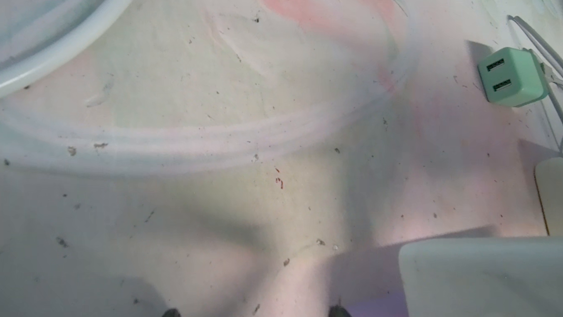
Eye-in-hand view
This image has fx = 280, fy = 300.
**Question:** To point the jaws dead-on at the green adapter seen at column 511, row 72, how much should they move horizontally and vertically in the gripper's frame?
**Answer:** Right by 0.212 metres, up by 0.040 metres

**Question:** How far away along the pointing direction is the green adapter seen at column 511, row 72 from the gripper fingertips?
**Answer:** 0.171 metres

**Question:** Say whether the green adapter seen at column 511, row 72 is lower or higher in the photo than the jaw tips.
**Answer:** Higher

